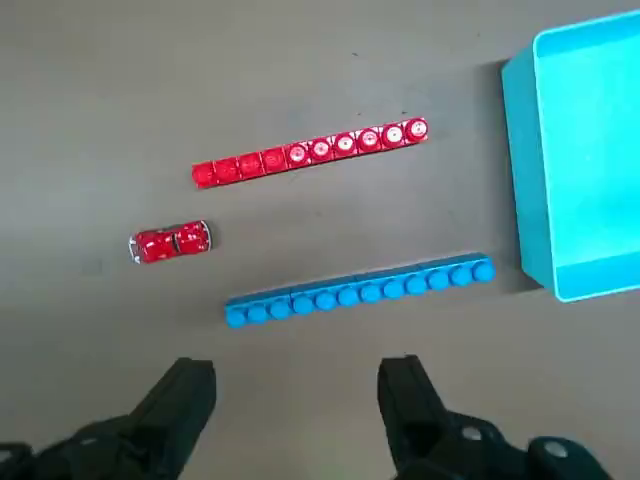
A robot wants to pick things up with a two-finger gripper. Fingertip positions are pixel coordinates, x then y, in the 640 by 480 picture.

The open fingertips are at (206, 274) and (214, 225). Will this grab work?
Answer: No

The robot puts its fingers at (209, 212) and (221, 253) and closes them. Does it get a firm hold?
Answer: No

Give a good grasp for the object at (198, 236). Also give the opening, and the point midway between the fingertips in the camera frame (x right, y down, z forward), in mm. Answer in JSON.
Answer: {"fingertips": [[165, 220], [176, 261]], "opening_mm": 61, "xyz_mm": [-218, -4, 554]}

